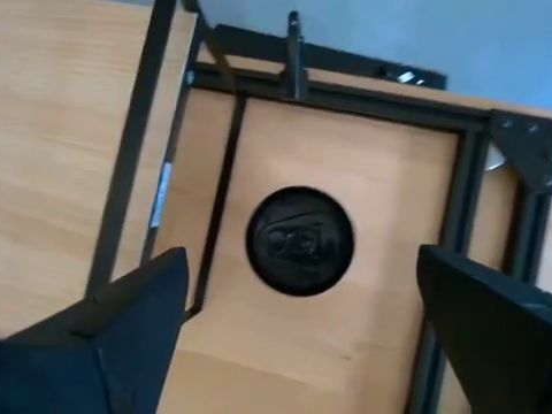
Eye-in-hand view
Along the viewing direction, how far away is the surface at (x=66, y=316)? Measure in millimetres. 65 mm
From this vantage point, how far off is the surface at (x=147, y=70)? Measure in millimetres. 173 mm
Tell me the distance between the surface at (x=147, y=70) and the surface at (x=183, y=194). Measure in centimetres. 19 cm
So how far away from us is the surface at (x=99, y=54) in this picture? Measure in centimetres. 21 cm
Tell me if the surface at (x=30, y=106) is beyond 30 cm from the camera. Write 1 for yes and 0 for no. 0
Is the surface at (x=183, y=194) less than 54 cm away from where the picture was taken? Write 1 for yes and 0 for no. 1
